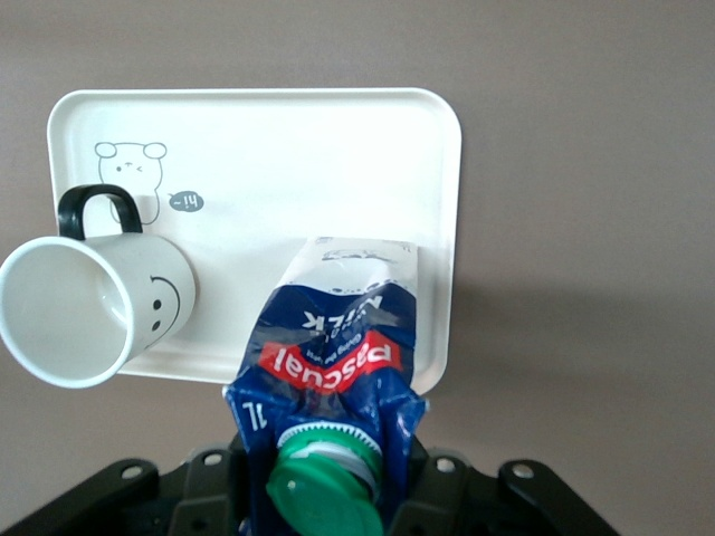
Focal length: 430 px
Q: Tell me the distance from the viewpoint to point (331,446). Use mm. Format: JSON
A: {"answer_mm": 103}
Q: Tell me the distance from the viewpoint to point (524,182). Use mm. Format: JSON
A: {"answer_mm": 296}
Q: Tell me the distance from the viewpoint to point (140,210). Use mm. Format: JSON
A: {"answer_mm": 333}
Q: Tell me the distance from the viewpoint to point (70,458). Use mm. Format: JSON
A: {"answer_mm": 386}
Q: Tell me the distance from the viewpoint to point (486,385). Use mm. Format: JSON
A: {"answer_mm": 324}
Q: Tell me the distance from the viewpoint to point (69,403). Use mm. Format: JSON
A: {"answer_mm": 376}
